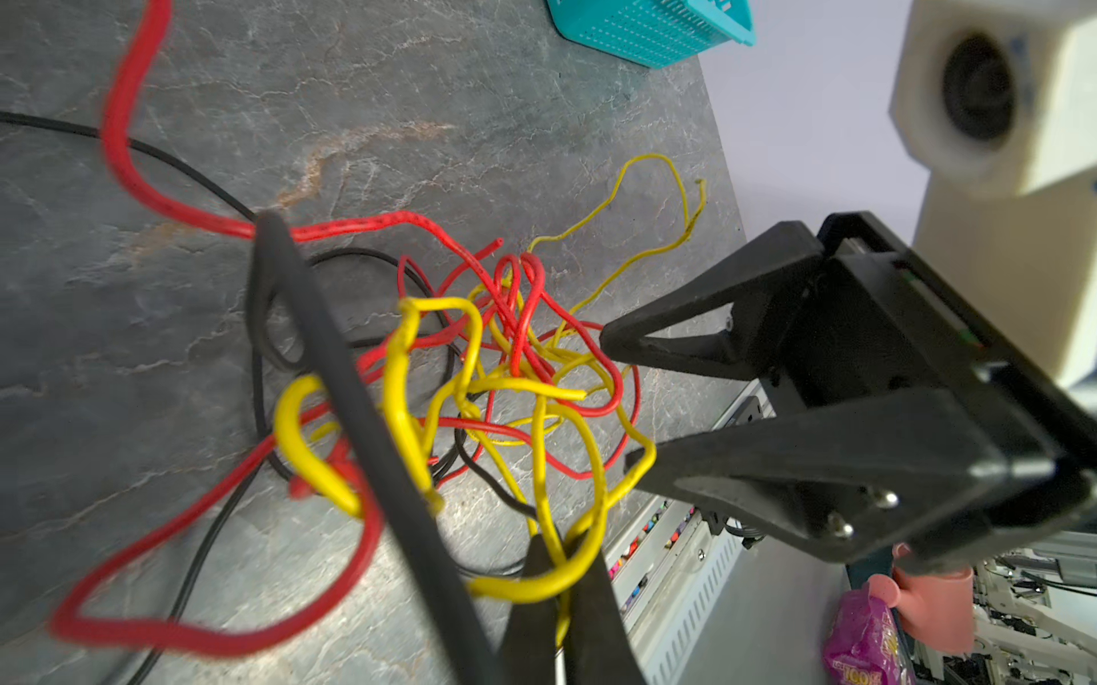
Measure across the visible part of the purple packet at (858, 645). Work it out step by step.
Physical size ~ 11.0 cm
Opposite edges: (823, 658), (897, 632)
Size in the image = sqrt((897 - 823)**2 + (658 - 632)**2) = 78 px
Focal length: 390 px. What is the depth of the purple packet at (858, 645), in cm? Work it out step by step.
Depth = focal length * physical size / size in the image = 390 * 11.0 / 78 = 55.0 cm
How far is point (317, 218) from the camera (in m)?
0.189
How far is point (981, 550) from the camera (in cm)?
10.2
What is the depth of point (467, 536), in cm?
21.7
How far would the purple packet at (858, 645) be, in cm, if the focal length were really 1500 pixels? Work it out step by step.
Depth = focal length * physical size / size in the image = 1500 * 11.0 / 78 = 211.5 cm
